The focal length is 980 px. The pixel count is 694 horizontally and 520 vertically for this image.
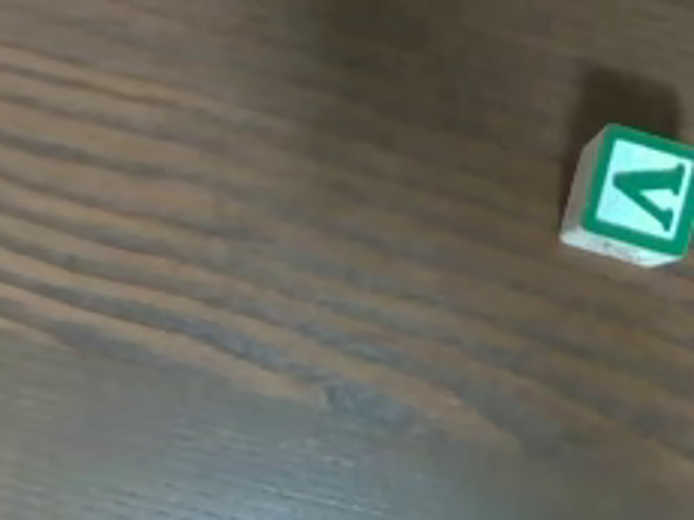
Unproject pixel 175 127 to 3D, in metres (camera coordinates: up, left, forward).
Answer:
(0.038, 0.049, 0.297)

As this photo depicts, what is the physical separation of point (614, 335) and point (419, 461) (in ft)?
0.23

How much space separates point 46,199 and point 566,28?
16.1 centimetres

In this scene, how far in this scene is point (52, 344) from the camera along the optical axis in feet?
0.96

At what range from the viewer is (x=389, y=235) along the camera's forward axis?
29.1 centimetres

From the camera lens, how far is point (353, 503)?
0.935 ft

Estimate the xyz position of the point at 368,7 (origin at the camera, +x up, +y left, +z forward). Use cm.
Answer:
(7.4, -0.7, 29.8)

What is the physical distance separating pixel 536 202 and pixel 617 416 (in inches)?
2.69

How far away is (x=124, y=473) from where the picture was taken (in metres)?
0.29

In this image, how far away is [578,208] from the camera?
0.27m

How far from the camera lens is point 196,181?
0.969ft

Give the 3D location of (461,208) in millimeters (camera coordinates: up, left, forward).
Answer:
(15, -35, 291)

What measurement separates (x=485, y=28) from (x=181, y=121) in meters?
0.09

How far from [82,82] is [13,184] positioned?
36 mm

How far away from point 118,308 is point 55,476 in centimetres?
5.2

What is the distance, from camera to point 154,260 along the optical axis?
29.4cm

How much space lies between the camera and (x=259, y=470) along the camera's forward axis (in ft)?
0.94

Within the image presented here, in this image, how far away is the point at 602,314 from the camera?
287mm
